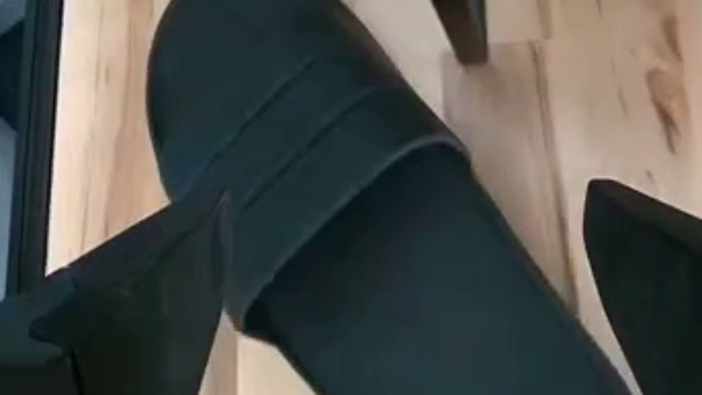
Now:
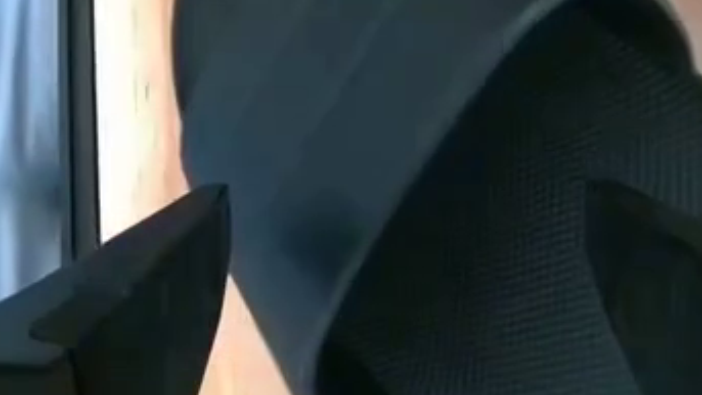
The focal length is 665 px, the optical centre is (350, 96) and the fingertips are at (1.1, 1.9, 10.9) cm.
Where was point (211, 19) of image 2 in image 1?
[183, 82]
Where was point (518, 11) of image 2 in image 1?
[393, 150]
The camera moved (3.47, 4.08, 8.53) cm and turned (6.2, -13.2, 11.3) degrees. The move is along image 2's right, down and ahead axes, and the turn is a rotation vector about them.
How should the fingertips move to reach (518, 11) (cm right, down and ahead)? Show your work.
Match in image 1: (393, 150)
Lens distortion: small
Corrected for the turn = (393, 150) rotated by (-6.2, 13.2, -11.3) degrees = (571, 201)
Parallax in y = 201 - 11 = 190 px
Pixels from centre = 201 - 96 = 105 px
Depth = (focal length · move down - pixels from centre · move ahead) / parallax = (665 · 4.08 - 105 · 8.53) / 190 = (2713.2 - 895.65) / 190 = 1817.55 / 190 = 9.6 cm
Right of the camera = (x - centre x) · depth / focal length = (518 - 350) · 9.6 / 665 = 2.4 cm
Down from the camera = (y - centre y) · depth / focal length = (11 - 96) · 9.6 / 665 = -1.2 cm
Offset = (right, down, depth) - fingertips = (2.4, -1.2, 9.6) - (1.1, 1.9, 10.9) = (1.3, -3.1, -1.3) cm
If I closed now, would that point be between the fingertips? no
